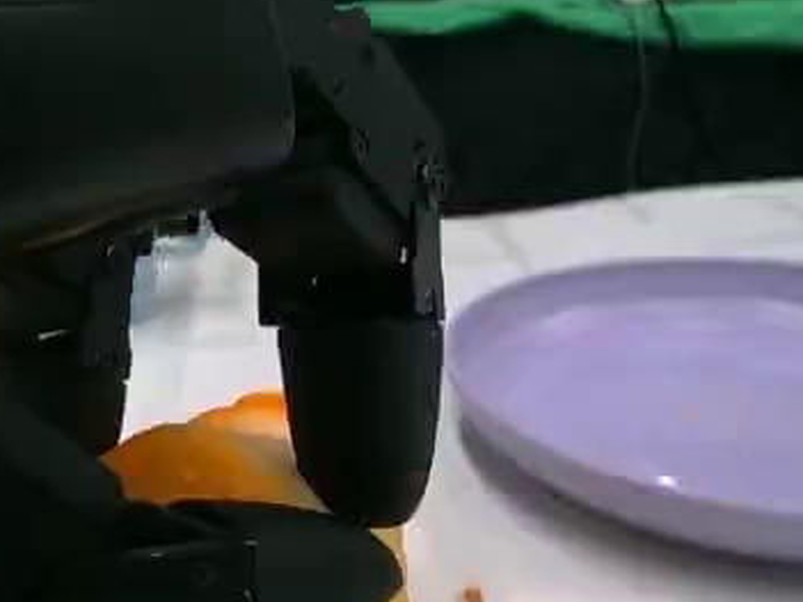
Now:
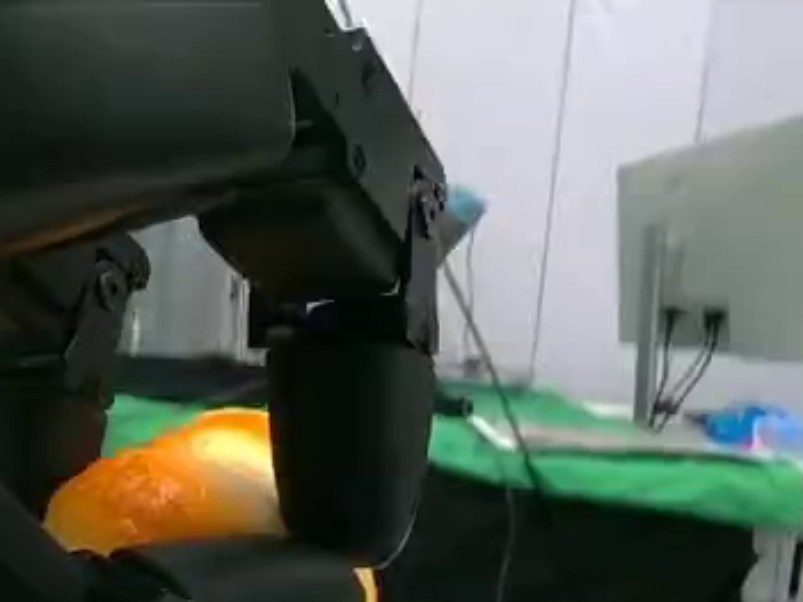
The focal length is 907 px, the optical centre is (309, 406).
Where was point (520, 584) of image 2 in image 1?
[654, 152]
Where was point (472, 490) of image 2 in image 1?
[599, 51]
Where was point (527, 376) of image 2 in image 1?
out of view
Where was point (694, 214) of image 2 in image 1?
out of view
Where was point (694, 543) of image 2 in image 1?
out of view
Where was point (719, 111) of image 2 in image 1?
out of view
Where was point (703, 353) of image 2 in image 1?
out of view
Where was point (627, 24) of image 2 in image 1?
out of view
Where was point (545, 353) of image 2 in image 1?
out of view
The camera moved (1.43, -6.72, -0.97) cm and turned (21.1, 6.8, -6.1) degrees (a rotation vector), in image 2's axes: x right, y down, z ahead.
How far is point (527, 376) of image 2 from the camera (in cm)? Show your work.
In image 1: out of view, so can't triangulate
Estimated depth ≈ 231.5 cm
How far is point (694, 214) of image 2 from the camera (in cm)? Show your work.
In image 1: out of view, so can't triangulate
Estimated depth ≈ 152.3 cm
